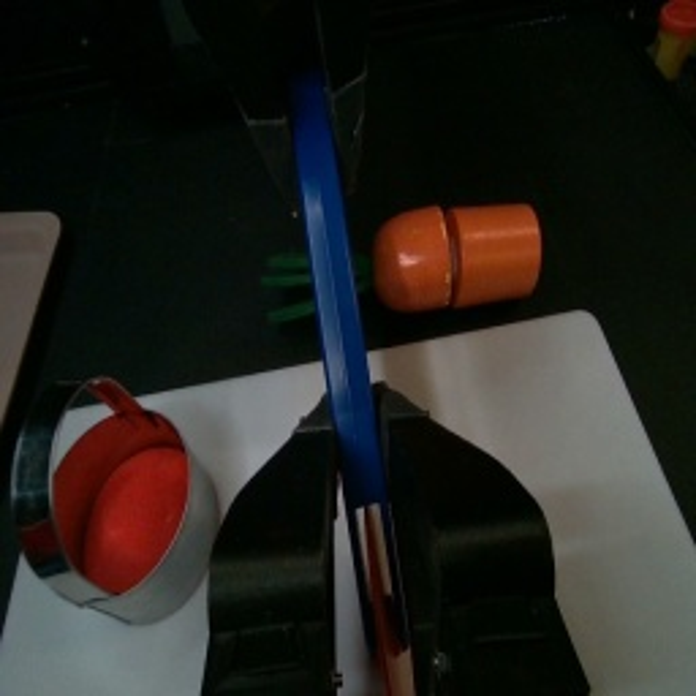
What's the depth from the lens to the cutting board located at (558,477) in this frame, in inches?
7.0 inches.

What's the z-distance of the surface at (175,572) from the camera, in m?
0.156 metres.

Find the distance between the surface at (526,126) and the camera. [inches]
10.8 inches.

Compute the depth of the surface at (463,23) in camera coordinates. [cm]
32.5 centimetres.

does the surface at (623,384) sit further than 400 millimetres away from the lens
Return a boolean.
False

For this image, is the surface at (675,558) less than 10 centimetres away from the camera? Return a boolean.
False

